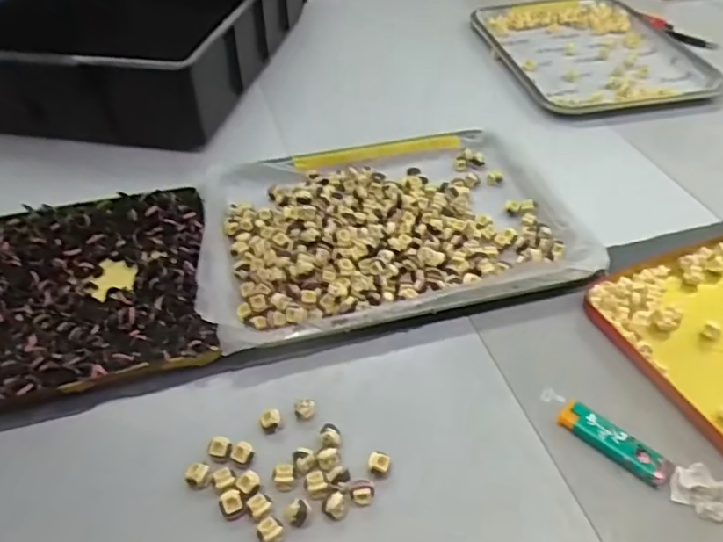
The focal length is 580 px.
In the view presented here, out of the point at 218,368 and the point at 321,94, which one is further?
the point at 321,94

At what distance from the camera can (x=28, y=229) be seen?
542mm

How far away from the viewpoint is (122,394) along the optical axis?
0.448 meters

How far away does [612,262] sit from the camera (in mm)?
532

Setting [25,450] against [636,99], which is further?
[636,99]

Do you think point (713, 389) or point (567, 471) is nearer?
point (567, 471)

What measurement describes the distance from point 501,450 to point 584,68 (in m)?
0.639

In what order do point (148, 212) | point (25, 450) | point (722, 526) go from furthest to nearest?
point (148, 212) → point (25, 450) → point (722, 526)

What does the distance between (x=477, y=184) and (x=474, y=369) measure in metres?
0.252

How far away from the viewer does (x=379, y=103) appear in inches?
30.75

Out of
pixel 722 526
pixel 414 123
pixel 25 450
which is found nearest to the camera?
pixel 722 526

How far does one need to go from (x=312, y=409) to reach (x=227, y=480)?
7.9 centimetres

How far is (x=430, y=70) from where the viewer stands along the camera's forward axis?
2.711 ft

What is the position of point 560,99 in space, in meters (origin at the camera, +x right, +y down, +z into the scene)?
(0.260, -0.223, 0.766)

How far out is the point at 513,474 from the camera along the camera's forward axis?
0.398 m

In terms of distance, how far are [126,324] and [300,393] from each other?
0.161 m

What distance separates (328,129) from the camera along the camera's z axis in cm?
73.7

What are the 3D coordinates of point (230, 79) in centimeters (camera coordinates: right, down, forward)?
(-16.4, -24.0, 74.1)

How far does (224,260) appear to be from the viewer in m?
0.532

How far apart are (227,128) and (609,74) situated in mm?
536

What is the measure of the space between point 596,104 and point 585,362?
44.1 cm

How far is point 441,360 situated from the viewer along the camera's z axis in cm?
47.4

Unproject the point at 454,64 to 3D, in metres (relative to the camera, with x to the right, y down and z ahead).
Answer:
(0.132, -0.290, 0.832)
